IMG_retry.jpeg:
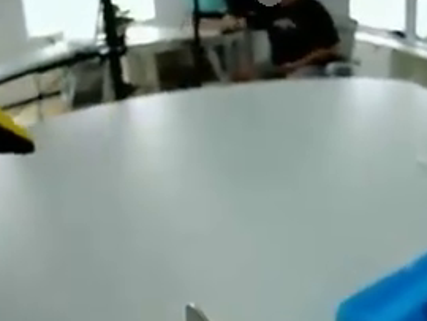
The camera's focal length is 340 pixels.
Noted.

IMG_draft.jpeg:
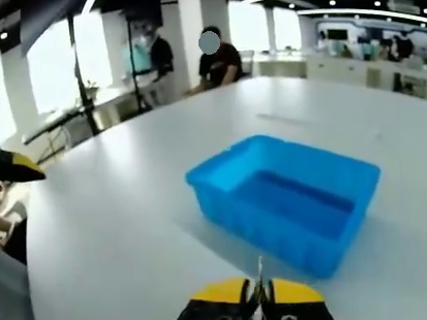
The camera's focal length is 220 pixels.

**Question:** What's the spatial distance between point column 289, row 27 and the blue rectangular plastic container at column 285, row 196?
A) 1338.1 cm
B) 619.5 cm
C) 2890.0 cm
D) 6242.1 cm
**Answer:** B

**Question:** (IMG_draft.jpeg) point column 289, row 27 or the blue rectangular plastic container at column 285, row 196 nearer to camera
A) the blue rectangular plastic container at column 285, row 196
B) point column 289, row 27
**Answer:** A

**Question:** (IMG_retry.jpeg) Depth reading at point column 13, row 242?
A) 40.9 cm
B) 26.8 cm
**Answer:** B

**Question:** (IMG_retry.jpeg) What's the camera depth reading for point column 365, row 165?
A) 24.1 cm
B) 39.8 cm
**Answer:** B

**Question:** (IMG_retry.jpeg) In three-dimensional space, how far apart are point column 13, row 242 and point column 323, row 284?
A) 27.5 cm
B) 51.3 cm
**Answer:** A

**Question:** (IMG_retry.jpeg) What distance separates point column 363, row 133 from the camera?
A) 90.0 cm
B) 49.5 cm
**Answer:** B

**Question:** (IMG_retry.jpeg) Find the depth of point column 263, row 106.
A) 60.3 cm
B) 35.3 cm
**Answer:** A

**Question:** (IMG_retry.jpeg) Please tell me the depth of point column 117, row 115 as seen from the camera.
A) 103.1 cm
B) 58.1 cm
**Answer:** B

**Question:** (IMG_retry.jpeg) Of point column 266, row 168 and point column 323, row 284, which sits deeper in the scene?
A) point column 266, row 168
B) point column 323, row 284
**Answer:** A

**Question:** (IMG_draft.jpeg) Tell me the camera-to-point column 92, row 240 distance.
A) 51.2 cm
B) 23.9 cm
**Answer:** B

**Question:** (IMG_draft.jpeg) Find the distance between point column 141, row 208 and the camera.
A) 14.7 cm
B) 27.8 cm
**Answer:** B

